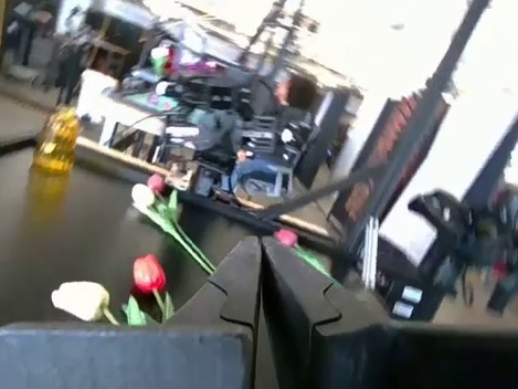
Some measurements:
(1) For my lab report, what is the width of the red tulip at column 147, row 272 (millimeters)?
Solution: 32 millimeters
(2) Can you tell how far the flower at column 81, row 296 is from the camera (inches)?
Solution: 13.2 inches
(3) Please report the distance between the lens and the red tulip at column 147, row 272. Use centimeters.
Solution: 40.7 centimeters
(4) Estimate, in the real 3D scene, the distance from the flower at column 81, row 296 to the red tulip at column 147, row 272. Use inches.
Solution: 3.4 inches
